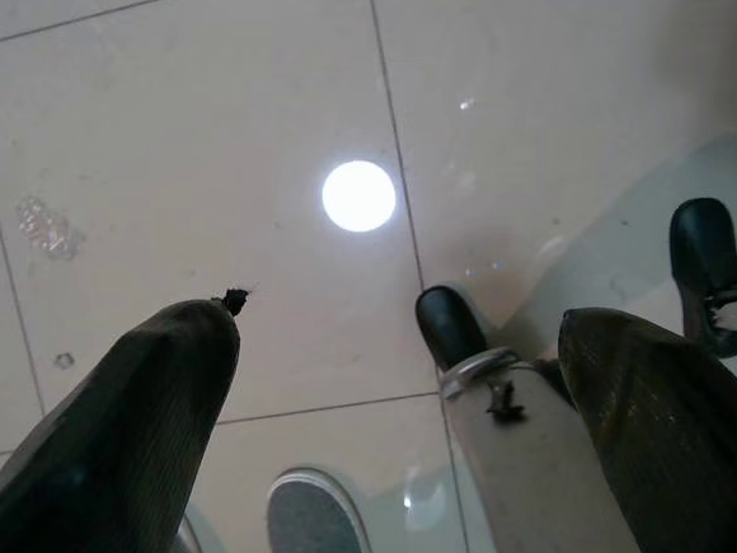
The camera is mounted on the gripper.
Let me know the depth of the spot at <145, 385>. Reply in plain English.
Relative to the camera, the spot at <145, 385> sits at a depth of 2.6 inches.
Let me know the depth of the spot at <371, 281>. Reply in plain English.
Relative to the camera, the spot at <371, 281> sits at a depth of 26.1 inches.
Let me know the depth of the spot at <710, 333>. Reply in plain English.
Relative to the camera, the spot at <710, 333> sits at a depth of 23.6 inches.
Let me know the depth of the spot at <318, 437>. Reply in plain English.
Relative to the camera, the spot at <318, 437> sits at a depth of 27.3 inches.
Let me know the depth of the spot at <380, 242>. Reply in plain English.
Relative to the camera, the spot at <380, 242> sits at a depth of 25.9 inches.
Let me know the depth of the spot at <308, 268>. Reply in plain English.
Relative to the camera, the spot at <308, 268> sits at a depth of 26.5 inches.
